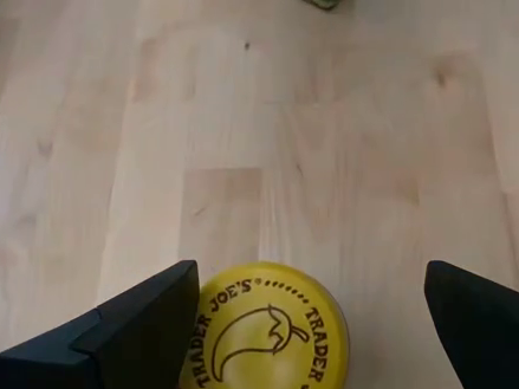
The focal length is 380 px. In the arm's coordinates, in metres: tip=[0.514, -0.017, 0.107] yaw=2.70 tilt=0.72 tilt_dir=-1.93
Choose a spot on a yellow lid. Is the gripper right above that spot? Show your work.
Yellow lid: at (264, 344)
Going straight down, the gripper lands at: (311, 283)
Gap right in the picture ≈ -0.013 m
Gap up in the picture ≈ -0.017 m
Picture right, in the arm's axes = (cos(yaw), sin(yaw)) = (cos(2.70), sin(2.70)) = (-0.904, 0.427)
Picture up, in the arm's axes = (-sin(yaw), cos(yaw)) = (-0.427, -0.904)
Move = gap right × picture right + gap up × picture up = -0.013 × (-0.904, 0.427) + (-0.017) × (-0.427, -0.904) = (0.019, 0.010) m
Goal = tip + move = (0.514, -0.017) + (0.019, 0.010) = (0.533, -0.007) m
Length of the move = √(0.019² + 0.010²) = 0.021 m
Lined up (within 0.02 m)? 0.021 ≥ 0.02, so no
